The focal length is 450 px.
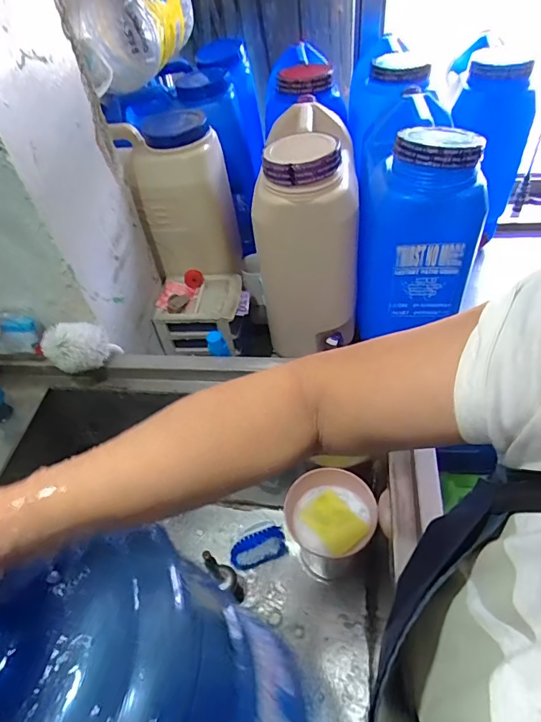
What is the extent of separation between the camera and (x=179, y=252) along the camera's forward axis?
929 millimetres

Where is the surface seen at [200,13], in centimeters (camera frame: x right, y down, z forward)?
(-22.8, -113.3, 148.1)

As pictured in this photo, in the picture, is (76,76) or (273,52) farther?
(273,52)

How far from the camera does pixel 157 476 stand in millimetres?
287

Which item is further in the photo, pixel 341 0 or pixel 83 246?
pixel 341 0

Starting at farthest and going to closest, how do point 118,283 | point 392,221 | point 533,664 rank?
point 118,283 > point 392,221 > point 533,664

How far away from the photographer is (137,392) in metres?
0.683

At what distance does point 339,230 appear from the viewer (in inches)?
27.62

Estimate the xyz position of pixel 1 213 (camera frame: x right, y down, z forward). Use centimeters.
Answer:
(-32.9, -18.0, 55.6)

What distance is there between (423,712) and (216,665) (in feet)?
0.619

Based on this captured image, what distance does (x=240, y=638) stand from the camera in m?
0.407

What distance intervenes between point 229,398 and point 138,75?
1019mm

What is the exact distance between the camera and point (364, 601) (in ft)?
2.630

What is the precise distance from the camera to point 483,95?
0.830 metres

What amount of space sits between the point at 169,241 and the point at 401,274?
1.504 feet

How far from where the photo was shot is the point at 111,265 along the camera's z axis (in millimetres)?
726

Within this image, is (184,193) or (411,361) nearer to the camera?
(411,361)

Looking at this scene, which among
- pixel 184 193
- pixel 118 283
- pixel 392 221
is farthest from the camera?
pixel 184 193

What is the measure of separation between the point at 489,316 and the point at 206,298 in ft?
2.341

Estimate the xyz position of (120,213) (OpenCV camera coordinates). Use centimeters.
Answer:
(-24.8, -24.3, 75.0)

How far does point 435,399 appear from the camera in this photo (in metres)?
0.256

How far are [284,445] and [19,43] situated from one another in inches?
21.55

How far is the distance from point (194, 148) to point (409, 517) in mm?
680
